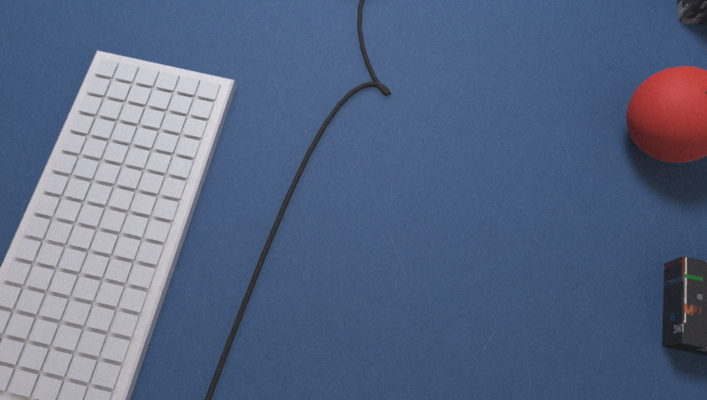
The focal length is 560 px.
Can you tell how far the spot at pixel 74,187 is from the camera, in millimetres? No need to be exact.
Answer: 461
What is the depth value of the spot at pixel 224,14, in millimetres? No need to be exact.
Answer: 541
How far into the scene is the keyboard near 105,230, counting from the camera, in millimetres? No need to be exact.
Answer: 453
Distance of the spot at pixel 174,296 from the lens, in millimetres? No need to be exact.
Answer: 451
